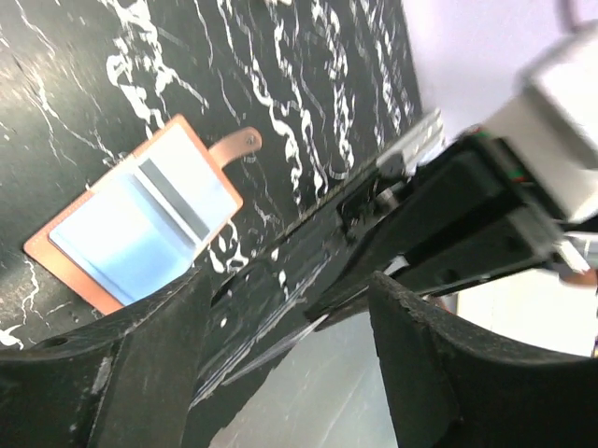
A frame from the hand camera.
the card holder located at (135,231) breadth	3.9 inches
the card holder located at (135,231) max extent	8.6 inches
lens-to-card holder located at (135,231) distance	11.2 inches
